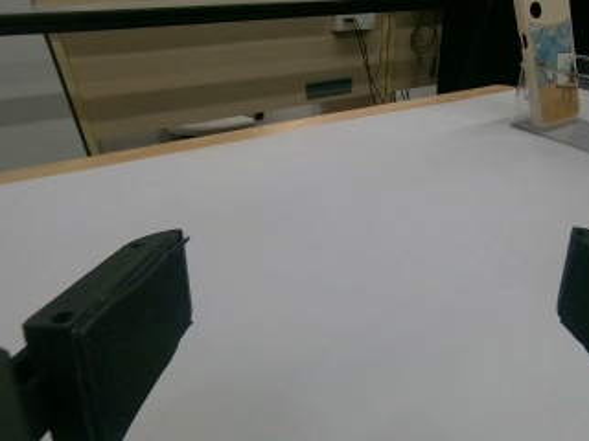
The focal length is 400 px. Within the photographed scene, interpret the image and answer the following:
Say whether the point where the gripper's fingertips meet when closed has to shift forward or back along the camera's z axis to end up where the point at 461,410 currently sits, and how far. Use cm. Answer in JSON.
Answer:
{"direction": "forward", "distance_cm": 5.3}

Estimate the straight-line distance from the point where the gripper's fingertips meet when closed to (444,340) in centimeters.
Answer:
11.6

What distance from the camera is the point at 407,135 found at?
1.489 ft

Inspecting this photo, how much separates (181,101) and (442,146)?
120.9cm

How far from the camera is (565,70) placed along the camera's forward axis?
1.395 ft

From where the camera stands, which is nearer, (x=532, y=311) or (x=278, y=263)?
(x=532, y=311)

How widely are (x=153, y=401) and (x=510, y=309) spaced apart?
0.614ft

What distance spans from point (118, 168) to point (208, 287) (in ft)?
0.73

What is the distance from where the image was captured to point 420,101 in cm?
61.7

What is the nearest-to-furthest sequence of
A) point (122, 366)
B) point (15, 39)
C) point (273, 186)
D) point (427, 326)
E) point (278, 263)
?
point (122, 366) < point (427, 326) < point (278, 263) < point (273, 186) < point (15, 39)

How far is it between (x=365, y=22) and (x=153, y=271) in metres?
1.68

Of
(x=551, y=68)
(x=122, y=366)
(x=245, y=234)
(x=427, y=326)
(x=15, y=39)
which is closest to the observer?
(x=122, y=366)

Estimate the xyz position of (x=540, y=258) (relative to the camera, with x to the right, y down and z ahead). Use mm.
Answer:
(161, 25, 247)

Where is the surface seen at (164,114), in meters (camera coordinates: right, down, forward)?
(-0.451, -0.372, 1.446)

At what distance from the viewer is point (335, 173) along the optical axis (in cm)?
37.4

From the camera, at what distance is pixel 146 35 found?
1297mm

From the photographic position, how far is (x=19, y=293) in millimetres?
255

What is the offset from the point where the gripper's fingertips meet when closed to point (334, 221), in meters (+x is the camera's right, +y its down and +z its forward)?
(0.011, -0.007, 0.190)

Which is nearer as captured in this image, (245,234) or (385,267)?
(385,267)

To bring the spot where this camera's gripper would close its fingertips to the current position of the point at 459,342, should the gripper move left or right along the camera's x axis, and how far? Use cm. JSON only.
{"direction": "right", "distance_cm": 6.4}

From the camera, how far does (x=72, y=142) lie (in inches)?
53.06

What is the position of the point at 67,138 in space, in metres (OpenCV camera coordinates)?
(-0.720, -0.261, 1.337)

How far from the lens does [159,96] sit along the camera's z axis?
4.606ft

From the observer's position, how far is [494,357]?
186 mm

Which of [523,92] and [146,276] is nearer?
[146,276]

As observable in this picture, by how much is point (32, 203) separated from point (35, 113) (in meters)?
1.11

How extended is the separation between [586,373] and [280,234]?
0.650ft
